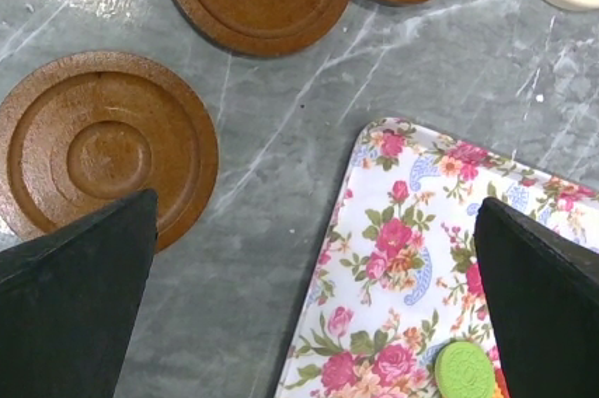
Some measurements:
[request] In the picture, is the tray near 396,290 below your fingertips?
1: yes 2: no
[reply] 1
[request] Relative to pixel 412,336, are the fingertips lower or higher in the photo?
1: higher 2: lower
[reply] 1
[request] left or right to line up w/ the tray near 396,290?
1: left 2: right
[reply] 2
